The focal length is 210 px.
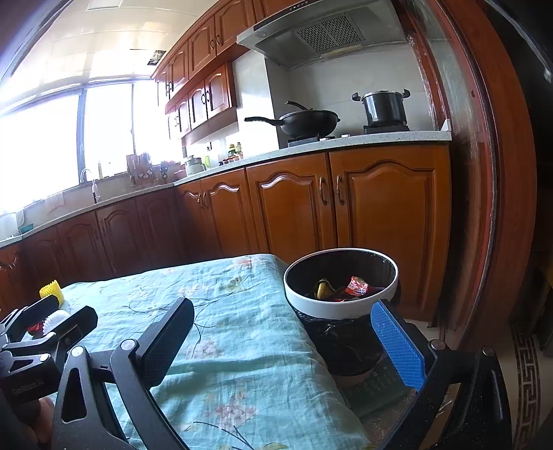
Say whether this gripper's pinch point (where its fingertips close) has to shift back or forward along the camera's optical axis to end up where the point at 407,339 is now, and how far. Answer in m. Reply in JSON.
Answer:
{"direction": "back", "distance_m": 0.060}

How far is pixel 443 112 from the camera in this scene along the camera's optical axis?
0.694m

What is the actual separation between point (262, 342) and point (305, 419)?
120 mm

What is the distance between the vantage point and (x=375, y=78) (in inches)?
35.98

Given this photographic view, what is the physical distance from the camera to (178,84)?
136.5 centimetres

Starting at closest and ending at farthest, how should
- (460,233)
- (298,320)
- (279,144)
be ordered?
(298,320)
(460,233)
(279,144)

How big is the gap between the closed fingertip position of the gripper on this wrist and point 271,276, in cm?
28.8

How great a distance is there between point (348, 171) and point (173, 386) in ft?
2.505

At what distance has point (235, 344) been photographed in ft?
0.801

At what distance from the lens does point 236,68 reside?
1.152 metres

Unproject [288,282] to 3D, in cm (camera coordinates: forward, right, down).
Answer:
(34.7, 1.1, 7.4)

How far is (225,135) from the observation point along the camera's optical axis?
173.8 centimetres

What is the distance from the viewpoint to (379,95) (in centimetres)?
69.5

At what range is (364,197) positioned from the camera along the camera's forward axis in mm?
713

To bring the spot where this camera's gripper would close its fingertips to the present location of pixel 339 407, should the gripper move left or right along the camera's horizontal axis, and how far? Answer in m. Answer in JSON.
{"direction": "right", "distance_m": 0.053}

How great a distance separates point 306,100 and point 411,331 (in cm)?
150.4

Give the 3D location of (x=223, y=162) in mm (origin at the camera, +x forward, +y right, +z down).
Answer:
(1601, -466, -604)

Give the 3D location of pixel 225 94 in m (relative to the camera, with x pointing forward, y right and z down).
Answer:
(1.249, -0.400, -1.030)

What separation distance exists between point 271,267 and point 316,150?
518 mm

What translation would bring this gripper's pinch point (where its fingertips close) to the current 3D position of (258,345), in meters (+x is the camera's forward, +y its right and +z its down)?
(0.108, -0.029, 0.095)

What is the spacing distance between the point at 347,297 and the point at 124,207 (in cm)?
157.3

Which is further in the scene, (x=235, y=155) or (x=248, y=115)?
(x=235, y=155)

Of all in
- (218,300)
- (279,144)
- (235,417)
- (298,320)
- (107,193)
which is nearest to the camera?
(235,417)

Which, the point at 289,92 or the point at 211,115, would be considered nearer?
the point at 289,92

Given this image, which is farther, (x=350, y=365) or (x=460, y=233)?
(x=460, y=233)

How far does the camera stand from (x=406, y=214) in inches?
25.14

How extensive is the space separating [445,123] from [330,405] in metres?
0.786
